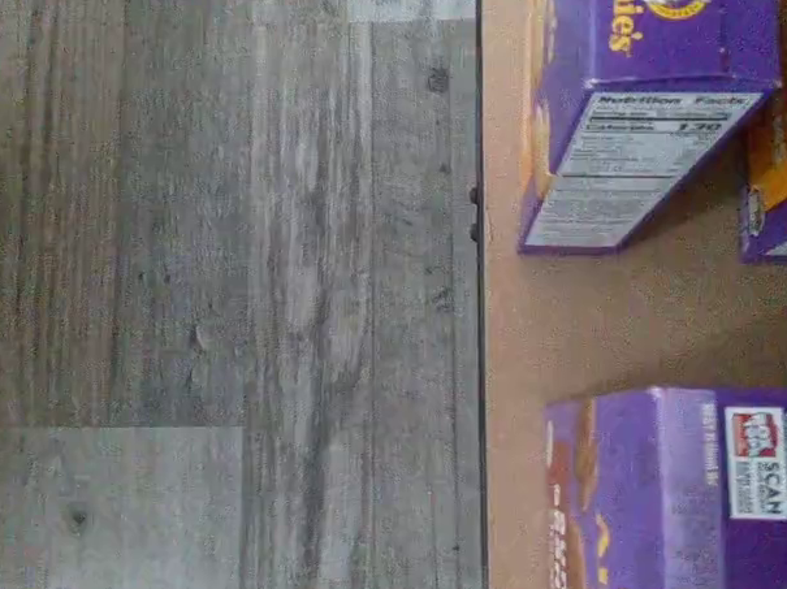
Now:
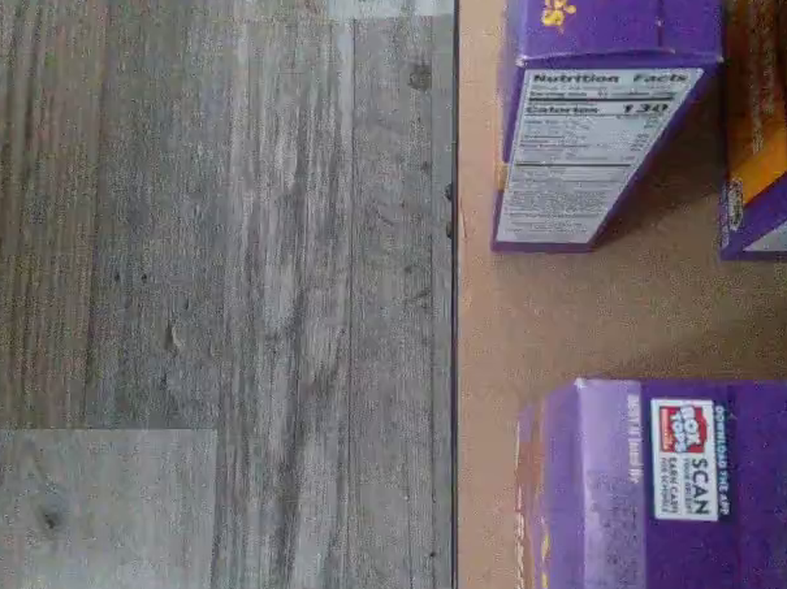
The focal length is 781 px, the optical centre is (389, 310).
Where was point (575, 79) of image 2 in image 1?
[639, 101]
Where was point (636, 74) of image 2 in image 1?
[698, 97]
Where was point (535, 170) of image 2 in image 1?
[580, 181]
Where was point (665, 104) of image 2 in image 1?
[719, 124]
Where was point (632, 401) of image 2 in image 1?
[708, 409]
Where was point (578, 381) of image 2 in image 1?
[654, 390]
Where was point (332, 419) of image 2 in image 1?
[356, 417]
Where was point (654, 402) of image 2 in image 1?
[728, 410]
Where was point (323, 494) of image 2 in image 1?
[348, 490]
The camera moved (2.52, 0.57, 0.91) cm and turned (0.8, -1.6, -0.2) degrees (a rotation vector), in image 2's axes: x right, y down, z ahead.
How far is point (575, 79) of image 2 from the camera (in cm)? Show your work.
In image 1: (639, 101)
Lens distortion: small
Without the rotation = (639, 101) rotated by (-0.8, 1.6, 0.2) degrees = (663, 112)
Disparity in x = 663 - 575 = 88 px
Pixels from centre = 663 - 389 = 274 px
Depth = (focal length × move right - pixels from centre × move ahead) / disparity = (781 × 2.52 - 274 × 0.91) / 88 = (1968.12 - 249.34) / 88 = 1718.78 / 88 = 19.5 cm
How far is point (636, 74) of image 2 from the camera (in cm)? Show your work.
In image 1: (698, 97)
Lens distortion: small
Without the rotation = (698, 97) rotated by (-0.8, 1.6, 0.2) degrees = (723, 107)
Disparity in x = 723 - 636 = 87 px
Pixels from centre = 723 - 389 = 334 px
Depth = (focal length × move right - pixels from centre × move ahead) / disparity = (781 × 2.52 - 334 × 0.91) / 87 = (1968.12 - 303.94) / 87 = 1664.18 / 87 = 19.1 cm
